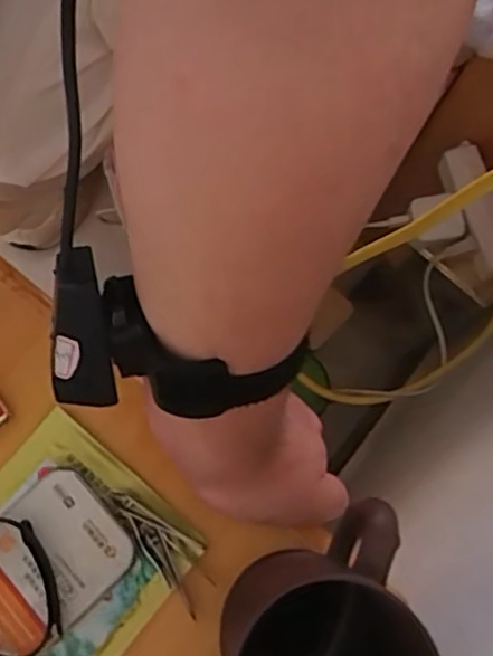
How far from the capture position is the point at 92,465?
0.382m

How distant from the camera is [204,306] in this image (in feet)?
0.825

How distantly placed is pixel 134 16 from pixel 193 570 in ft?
0.947

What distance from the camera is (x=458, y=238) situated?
61.1cm

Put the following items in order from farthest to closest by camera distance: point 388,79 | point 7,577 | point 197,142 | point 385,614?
point 7,577, point 385,614, point 197,142, point 388,79

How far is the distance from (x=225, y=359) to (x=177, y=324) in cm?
2.5

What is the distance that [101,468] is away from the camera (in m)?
0.382

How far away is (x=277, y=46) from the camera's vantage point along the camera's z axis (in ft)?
0.573

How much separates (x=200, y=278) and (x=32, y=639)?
0.718 ft

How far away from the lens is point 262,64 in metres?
0.179

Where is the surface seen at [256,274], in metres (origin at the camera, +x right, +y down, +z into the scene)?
(0.003, -0.019, 0.232)

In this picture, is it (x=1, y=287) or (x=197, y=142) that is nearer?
(x=197, y=142)

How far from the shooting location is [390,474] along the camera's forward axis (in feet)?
2.401

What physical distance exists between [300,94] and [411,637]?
20.8 cm

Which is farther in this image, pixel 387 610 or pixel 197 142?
pixel 387 610

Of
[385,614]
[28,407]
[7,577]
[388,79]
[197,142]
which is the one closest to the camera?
[388,79]

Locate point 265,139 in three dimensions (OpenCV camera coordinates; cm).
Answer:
(0.5, -5.5, 19.2)

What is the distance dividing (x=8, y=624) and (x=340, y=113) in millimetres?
299

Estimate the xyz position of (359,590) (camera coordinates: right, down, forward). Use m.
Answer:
(0.043, 0.102, 0.282)

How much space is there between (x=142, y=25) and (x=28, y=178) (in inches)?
11.99

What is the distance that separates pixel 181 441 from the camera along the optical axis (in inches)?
13.41

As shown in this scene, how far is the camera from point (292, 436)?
36.6 centimetres

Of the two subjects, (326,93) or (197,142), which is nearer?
(326,93)
